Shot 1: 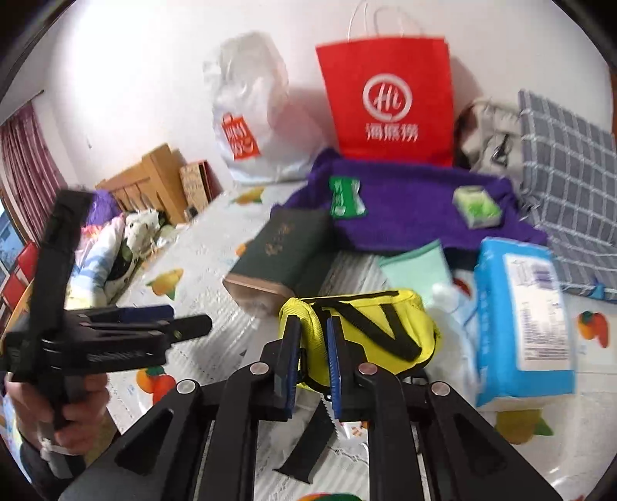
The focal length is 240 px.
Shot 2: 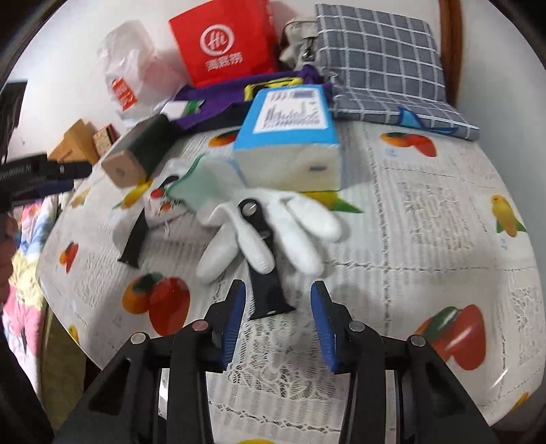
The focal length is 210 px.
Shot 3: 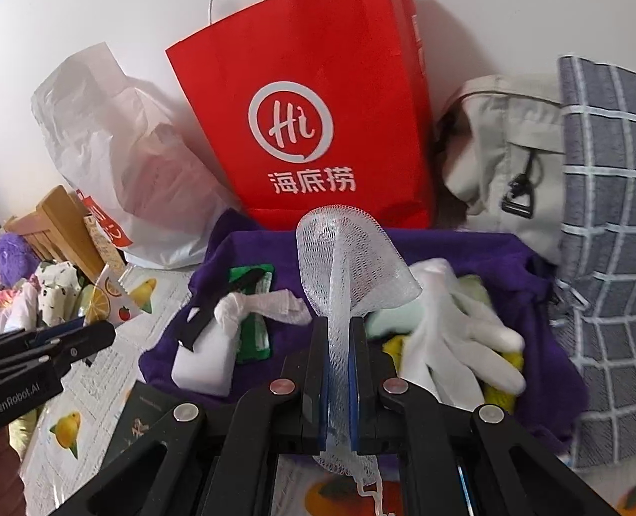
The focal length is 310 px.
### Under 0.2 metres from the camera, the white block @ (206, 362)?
no

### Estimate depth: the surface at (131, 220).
approximately 0.317 metres

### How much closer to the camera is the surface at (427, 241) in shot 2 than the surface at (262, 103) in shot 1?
0.194 metres

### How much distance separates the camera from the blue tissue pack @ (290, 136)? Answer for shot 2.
approximately 0.158 metres

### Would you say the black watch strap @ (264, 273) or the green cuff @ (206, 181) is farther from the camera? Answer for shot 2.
the green cuff

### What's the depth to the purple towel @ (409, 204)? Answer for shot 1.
approximately 0.341 metres

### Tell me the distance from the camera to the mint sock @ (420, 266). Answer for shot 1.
approximately 0.221 metres

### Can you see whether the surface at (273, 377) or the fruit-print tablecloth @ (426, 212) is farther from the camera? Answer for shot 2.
the fruit-print tablecloth @ (426, 212)

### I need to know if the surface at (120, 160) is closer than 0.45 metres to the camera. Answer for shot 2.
yes

